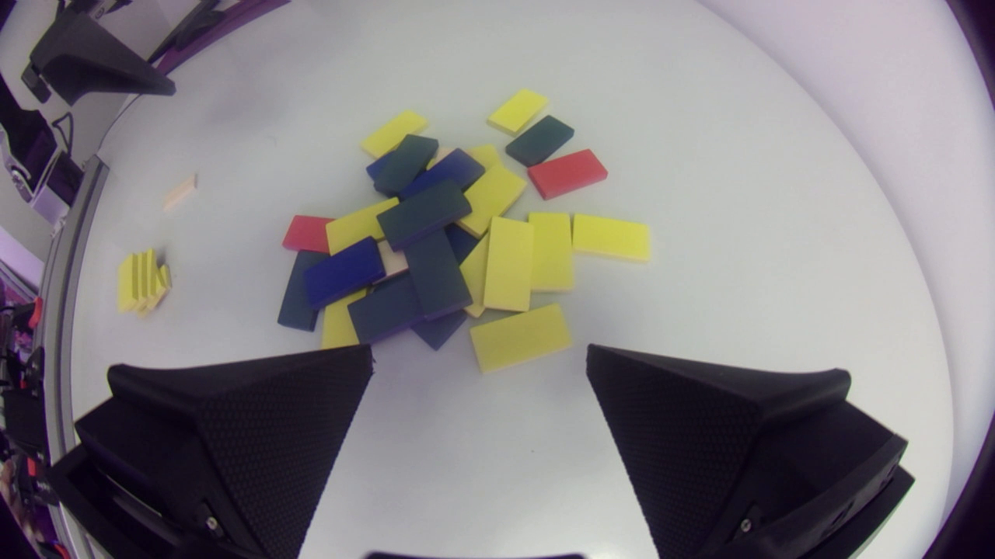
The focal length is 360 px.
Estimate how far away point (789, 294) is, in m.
0.156
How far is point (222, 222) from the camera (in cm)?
19.8
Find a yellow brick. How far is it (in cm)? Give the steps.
Position in the image: (518, 337)
Edges: (475, 351), (566, 323)
Size in pixels = √((566 - 475)² + (351 - 323)²) = 95 px
True size ≈ 4.2 cm
Distance from the camera = focal length × true size / size in pixels = 360 × 4.2 / 95 = 15.9 cm
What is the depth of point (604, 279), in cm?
16.8
